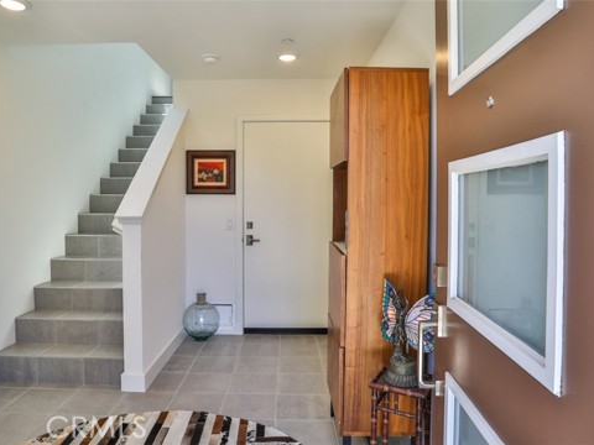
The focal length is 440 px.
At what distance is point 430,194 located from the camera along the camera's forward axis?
208cm

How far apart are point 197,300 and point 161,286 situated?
2.31 feet

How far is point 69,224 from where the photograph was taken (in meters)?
4.04

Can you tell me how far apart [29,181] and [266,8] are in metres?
2.28

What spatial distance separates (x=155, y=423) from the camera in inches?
85.2

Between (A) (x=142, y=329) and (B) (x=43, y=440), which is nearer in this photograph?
(B) (x=43, y=440)

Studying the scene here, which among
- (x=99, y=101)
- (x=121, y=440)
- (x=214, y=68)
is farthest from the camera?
(x=99, y=101)

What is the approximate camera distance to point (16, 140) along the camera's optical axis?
317cm

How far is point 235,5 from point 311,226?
218 cm

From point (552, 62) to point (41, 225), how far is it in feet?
12.5

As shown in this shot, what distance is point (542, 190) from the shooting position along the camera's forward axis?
743 mm

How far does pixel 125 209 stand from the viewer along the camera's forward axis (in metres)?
2.83

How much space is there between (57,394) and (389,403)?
7.20 feet

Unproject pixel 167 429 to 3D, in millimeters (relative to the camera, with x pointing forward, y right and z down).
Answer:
(2120, -631, 1010)

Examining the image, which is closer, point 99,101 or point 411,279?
point 411,279

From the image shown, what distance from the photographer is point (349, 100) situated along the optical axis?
2018mm

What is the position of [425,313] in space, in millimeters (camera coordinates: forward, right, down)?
(1755, 496, 354)

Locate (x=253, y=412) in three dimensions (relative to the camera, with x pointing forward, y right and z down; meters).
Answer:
(2.66, -0.27, 1.15)

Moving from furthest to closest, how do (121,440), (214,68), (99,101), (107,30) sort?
(99,101) > (214,68) > (107,30) > (121,440)

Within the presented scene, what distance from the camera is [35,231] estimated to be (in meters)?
3.47

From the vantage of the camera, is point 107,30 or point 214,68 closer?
point 107,30

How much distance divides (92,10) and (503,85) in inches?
98.5

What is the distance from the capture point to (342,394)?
6.92 ft
